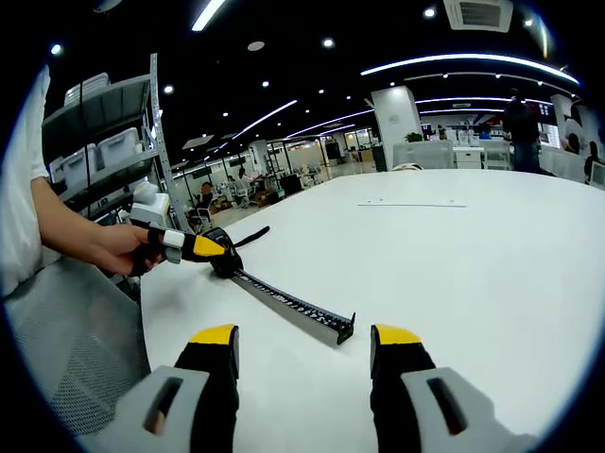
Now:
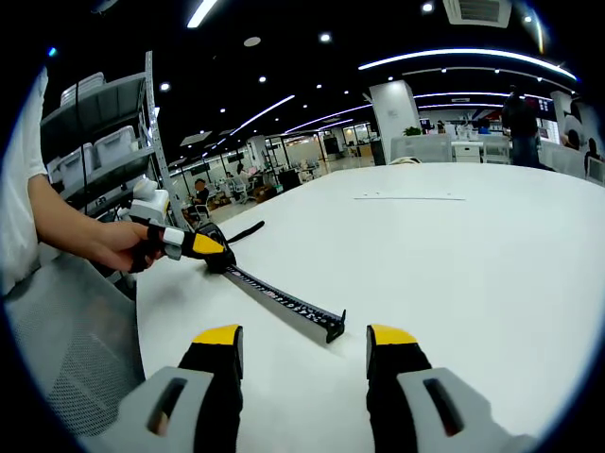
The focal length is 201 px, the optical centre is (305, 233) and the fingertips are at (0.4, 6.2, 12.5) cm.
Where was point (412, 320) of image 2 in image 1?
[416, 321]
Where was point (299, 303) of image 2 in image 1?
[309, 307]
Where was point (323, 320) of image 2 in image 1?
[333, 323]
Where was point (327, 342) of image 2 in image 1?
[337, 343]
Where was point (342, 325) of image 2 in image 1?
[351, 327]
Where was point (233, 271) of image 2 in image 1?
[240, 275]
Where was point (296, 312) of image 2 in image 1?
[306, 316]
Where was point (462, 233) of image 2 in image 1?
[464, 239]
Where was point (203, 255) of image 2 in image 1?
[205, 257]
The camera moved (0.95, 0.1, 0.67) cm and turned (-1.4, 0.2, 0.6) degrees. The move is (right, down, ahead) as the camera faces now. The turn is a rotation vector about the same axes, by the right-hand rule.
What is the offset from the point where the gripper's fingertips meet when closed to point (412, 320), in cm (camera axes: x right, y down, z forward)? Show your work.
Match in image 1: (416, 321)
Lens distortion: too large to triangulate
Depth ≈ 14.7 cm
Right of the camera ≈ 9.4 cm
Down from the camera ≈ 7.6 cm
Offset = (right, down, depth) - fingertips = (9.4, 7.6, 14.7) - (0.4, 6.2, 12.5) = (9.0, 1.4, 2.2) cm
Between the fingers? no
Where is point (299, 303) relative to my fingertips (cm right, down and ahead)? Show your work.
Match in image 1: (309, 307)
Lens distortion: small
Corrected for the turn = (309, 307) rotated by (1.4, -0.2, -0.6) degrees = (309, 301)
Shift in x = 309 - 299 = 10 px
Pixels from centre = 309 - 305 = 4 px
Depth = (focal length × move right - pixels from centre × move ahead) / shift = (201 × 0.95 - 4 × 0.67) / 10 = (190.95 - 2.68) / 10 = 188.27 / 10 = 18.8 cm
Right of the camera ≈ -0.6 cm
Down from the camera ≈ 6.8 cm
Offset = (right, down, depth) - fingertips = (-0.6, 6.8, 18.8) - (0.4, 6.2, 12.5) = (-1.0, 0.6, 6.3) cm
Between the fingers? no
